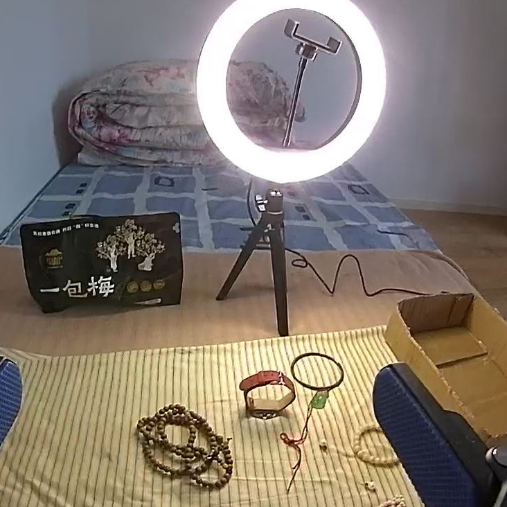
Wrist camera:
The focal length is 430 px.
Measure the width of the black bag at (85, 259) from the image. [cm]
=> 12.6
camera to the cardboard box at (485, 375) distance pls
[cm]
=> 48.1
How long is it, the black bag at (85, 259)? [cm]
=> 23.4
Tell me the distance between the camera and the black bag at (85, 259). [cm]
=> 60.2
